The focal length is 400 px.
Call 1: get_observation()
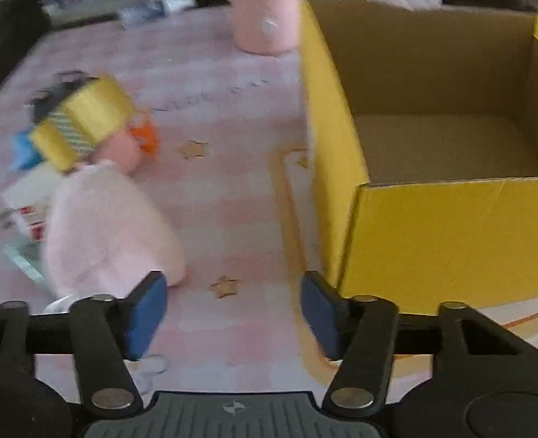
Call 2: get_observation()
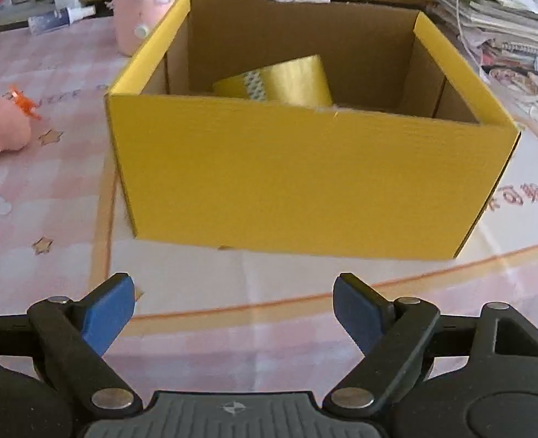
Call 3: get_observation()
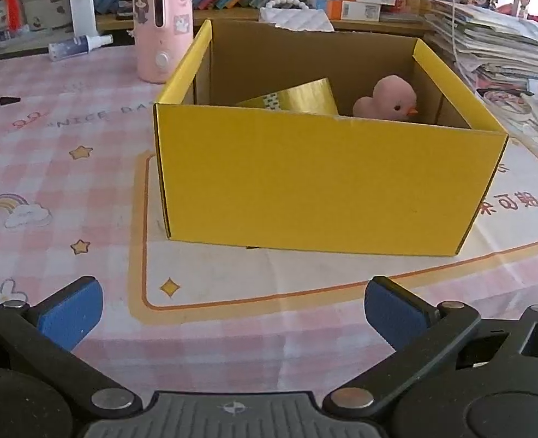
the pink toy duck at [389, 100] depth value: 37.5 cm
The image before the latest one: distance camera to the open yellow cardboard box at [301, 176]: 23.0 cm
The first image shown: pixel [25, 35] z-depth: 52.2 cm
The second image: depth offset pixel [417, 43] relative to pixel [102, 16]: -23.7 cm
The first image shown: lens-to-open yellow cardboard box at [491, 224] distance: 17.1 cm
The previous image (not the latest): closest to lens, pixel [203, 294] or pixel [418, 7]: pixel [203, 294]
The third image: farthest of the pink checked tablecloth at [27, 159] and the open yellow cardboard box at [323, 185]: the pink checked tablecloth
